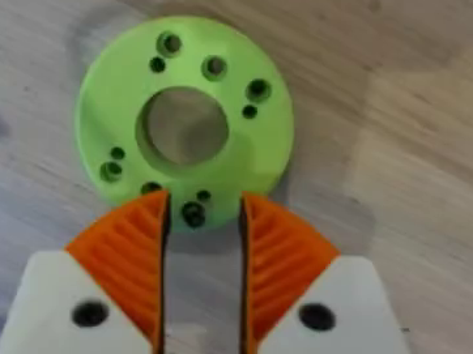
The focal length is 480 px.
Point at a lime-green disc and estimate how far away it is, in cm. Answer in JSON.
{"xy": [179, 51], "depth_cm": 20.0}
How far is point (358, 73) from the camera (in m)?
0.20
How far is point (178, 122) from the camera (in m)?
0.20
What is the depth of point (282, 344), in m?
0.13
